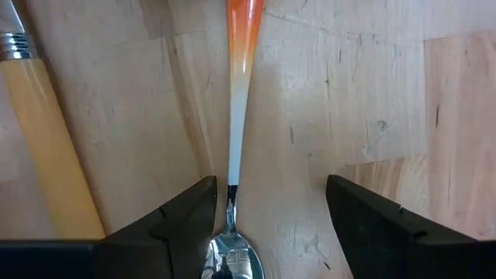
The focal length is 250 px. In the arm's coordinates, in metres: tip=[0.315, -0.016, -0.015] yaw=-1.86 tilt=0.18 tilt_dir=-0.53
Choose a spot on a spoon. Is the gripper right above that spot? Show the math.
Spoon: pixel (235, 132)
Spot straight below the gripper: (273, 185)
Offset right in the picture ≈ -0.016 m
Offset up in the picture ≈ 0.023 m
Picture right, in the arm's axes = (cos(yaw), sin(yaw)) = (cos(-1.86), sin(-1.86)) = (-0.285, -0.958)
Picture up, in the arm's axes = (-sin(yaw), cos(yaw)) = (0.958, -0.285)
Move = offset right × picture right + offset up × picture up = -0.016 × (-0.285, -0.958) + 0.023 × (0.958, -0.285) = (0.027, 0.009) m
Goal = tip + move = (0.315, -0.016) + (0.027, 0.009) = (0.342, -0.007) m
Distance to move = √(0.027² + 0.009²) = 0.028 m
Lined up (within 0.02 m)? 0.028 ≥ 0.02, so no
